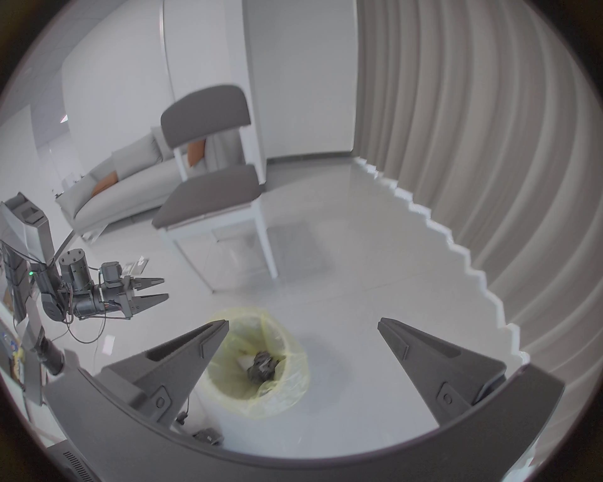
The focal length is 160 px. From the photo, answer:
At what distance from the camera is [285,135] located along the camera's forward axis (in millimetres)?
1766

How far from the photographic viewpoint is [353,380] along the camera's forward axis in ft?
1.636

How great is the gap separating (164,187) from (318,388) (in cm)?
204.3

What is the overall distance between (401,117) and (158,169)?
7.178ft

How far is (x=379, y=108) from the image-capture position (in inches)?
37.89

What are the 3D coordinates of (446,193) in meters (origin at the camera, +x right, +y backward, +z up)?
(0.798, -0.688, 0.266)

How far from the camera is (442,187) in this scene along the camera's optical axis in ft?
2.354

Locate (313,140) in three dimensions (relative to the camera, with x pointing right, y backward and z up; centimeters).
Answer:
(15.8, -189.6, 130.2)

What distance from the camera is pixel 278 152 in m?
1.847

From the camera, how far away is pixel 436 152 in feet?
2.320

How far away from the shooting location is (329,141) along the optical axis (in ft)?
5.930

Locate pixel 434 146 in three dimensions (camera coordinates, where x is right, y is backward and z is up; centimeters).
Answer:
(78.1, -69.7, 55.8)

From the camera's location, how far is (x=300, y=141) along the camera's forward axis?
1855mm

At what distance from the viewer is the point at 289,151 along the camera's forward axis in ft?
6.174
